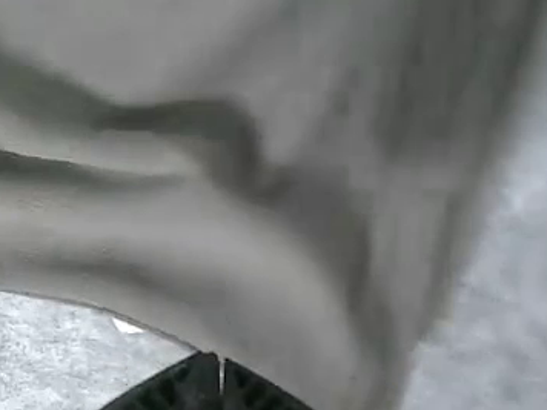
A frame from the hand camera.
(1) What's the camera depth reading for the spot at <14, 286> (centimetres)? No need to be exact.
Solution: 19 centimeters
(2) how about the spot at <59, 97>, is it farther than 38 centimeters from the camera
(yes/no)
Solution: No
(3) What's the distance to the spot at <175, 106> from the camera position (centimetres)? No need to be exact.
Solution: 17 centimeters
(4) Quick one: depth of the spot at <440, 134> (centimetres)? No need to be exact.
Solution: 17 centimeters
